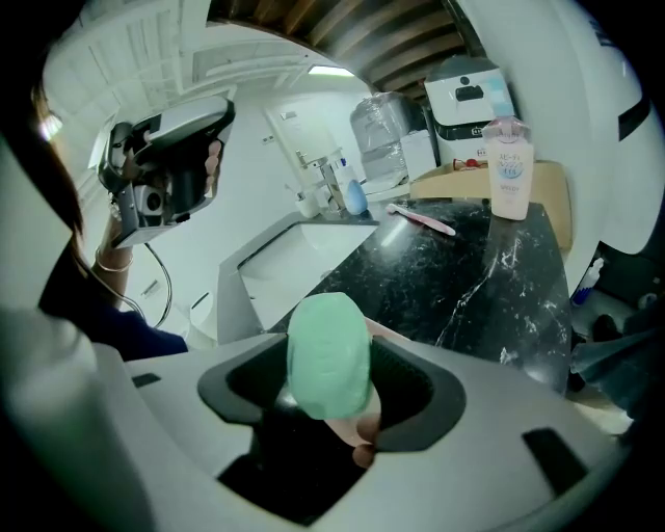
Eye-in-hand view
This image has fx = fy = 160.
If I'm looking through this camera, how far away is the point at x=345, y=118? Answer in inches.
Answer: It's roughly 101.7 inches from the lens.
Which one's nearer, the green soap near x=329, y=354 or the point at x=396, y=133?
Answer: Should be the green soap near x=329, y=354.
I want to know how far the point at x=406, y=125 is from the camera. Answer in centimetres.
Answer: Approximately 93.2 centimetres.
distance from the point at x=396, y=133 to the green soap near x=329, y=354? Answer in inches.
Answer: The distance is about 59.5 inches.
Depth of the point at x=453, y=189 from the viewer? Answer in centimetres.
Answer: It's about 43.6 centimetres away.
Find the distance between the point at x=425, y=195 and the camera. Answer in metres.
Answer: 0.518 metres or so.
